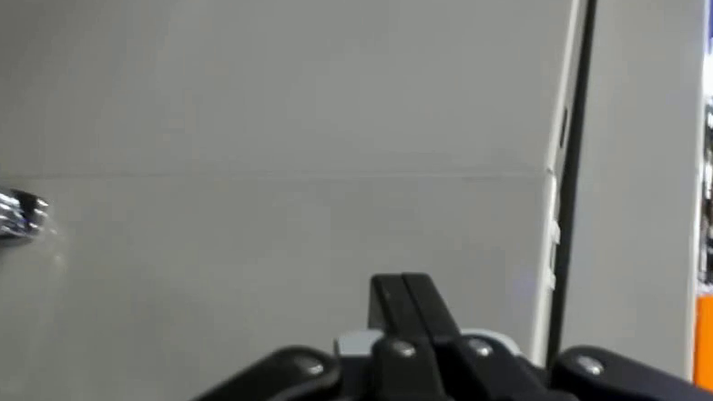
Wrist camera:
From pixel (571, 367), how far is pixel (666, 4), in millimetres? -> 252 mm.
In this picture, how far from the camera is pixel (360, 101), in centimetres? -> 34.0 cm.
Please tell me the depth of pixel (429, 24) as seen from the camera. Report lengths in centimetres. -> 34.5 cm.
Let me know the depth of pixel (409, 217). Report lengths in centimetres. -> 30.4 cm.
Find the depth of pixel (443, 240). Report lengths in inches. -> 11.5 in.
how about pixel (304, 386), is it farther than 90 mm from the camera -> Yes.
